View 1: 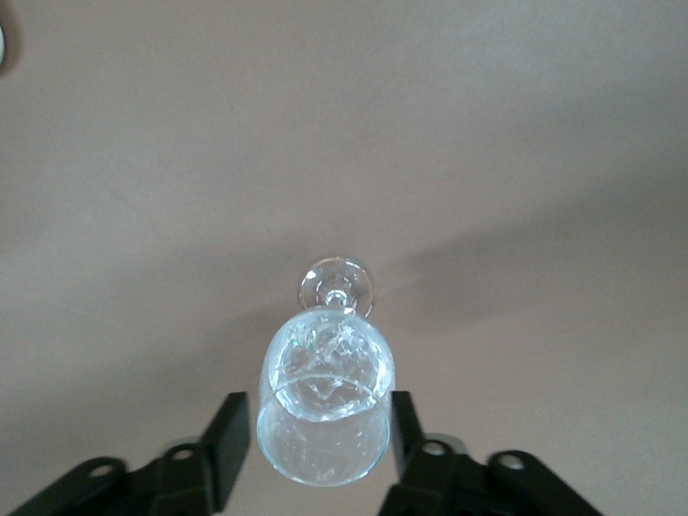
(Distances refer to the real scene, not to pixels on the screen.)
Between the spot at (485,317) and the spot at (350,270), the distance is 13.5 cm.
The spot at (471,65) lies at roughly 33.2 cm from the camera.
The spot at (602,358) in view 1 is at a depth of 39.7 cm.
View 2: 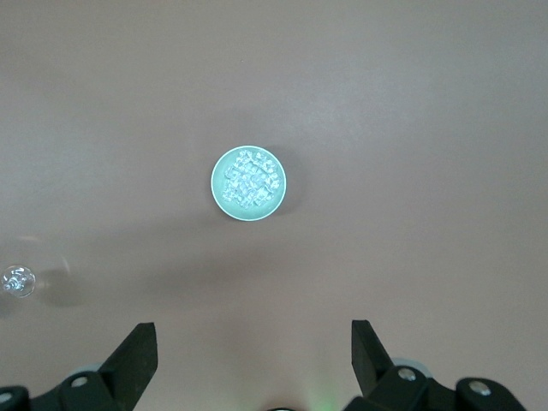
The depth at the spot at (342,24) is 59.2 cm.
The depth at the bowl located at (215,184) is 60.0 cm.
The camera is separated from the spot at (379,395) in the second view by 9.6 cm.
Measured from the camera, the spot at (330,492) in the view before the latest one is 44.6 cm away.
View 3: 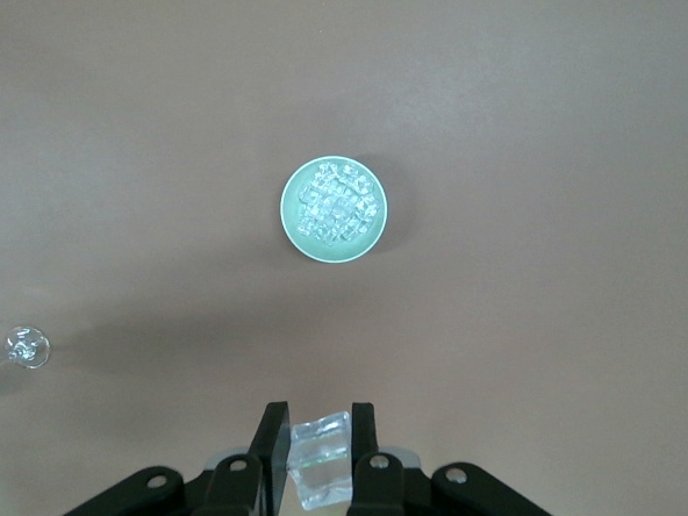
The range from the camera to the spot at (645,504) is 68.3 cm.
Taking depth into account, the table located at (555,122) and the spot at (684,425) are 48.6 cm apart.
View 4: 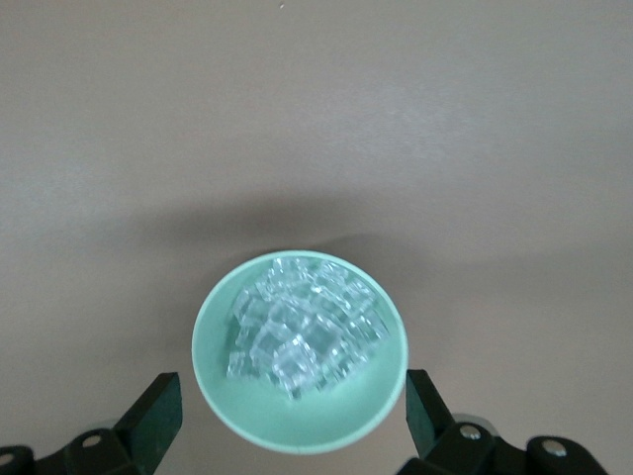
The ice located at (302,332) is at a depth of 26.1 cm.
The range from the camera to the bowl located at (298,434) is 25.6 cm.
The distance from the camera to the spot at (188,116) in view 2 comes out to 62.4 cm.
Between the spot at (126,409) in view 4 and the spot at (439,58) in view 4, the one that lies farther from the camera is the spot at (126,409) in view 4.
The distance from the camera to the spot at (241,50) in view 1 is 33.2 cm.
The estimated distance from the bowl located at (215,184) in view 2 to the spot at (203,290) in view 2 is 22.9 cm.
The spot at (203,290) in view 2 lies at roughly 67.7 cm from the camera.
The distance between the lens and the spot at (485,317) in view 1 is 38.9 cm.
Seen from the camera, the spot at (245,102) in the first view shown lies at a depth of 34.3 cm.
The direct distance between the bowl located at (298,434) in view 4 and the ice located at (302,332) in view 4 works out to 6.8 cm.
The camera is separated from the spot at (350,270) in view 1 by 37.8 cm.
